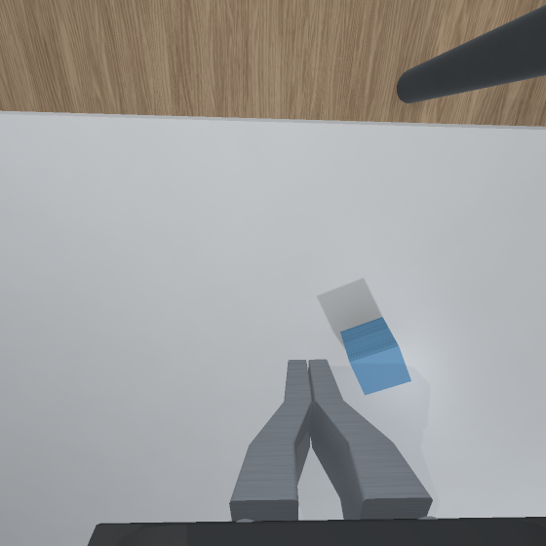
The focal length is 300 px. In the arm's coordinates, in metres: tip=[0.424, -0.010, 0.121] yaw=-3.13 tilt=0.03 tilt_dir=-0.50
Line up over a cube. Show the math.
Cube: at (374, 356)
Spot straight below the gripper: (291, 246)
Offset right in the picture ≈ 0.063 m
Offset up in the picture ≈ -0.076 m
Picture right, in the arm's axes = (cos(yaw), sin(yaw)) = (cos(-3.13), sin(-3.13)) = (-1.000, -0.012)
Picture up, in the arm's axes = (-sin(yaw), cos(yaw)) = (0.012, -1.000)
Move = offset right × picture right + offset up × picture up = 0.063 × (-1.000, -0.012) + (-0.076) × (0.012, -1.000) = (-0.064, 0.075) m
Goal = tip + move = (0.424, -0.010) + (-0.064, 0.075) = (0.360, 0.065) m
Length of the move = √((-0.064)² + 0.075²) = 0.099 m
Already lined up (within 0.02 m)? 0.099 ≥ 0.02, so no
